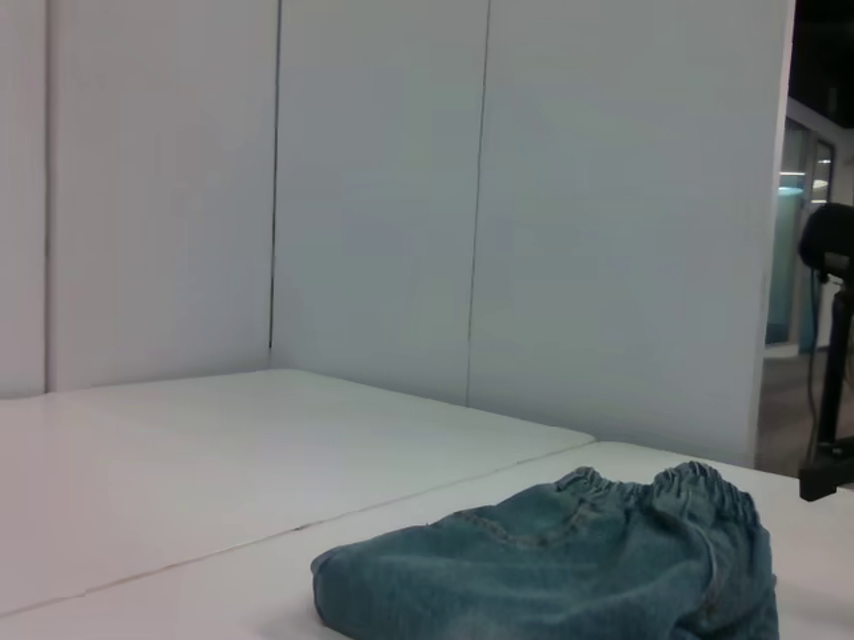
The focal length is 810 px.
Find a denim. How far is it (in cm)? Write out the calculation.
Pixel: (585, 556)
Edges: (330, 551), (770, 551)
Apparent span = 770 - 330 = 440 px
Actual span: about 24.6 cm
Depth = focal length * actual span / apparent span = 810 * 24.6 / 440 = 45.3 cm
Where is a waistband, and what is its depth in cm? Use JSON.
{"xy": [718, 494], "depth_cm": 46.9}
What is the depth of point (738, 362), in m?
0.93
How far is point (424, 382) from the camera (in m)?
1.20
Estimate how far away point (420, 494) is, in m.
0.72
